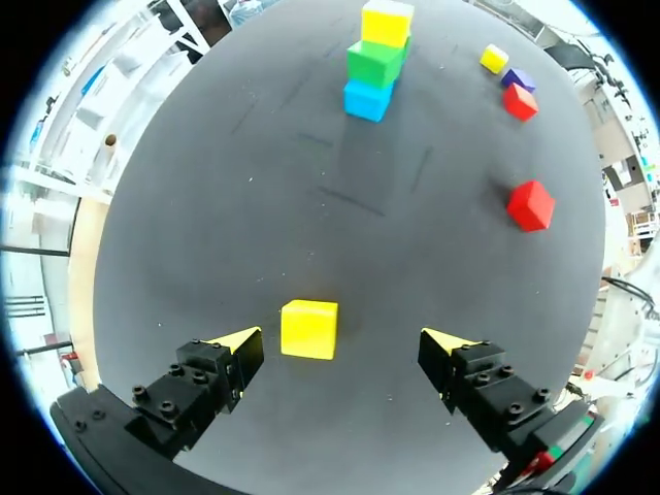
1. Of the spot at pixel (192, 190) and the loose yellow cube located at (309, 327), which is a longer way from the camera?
spot at pixel (192, 190)
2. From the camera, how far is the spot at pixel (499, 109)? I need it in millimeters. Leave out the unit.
149
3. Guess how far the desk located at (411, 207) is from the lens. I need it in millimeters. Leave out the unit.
147
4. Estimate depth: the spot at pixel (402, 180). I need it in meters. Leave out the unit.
0.149
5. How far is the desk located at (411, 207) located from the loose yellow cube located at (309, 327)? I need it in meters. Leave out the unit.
0.105
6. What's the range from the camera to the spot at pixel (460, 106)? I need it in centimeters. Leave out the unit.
15.1
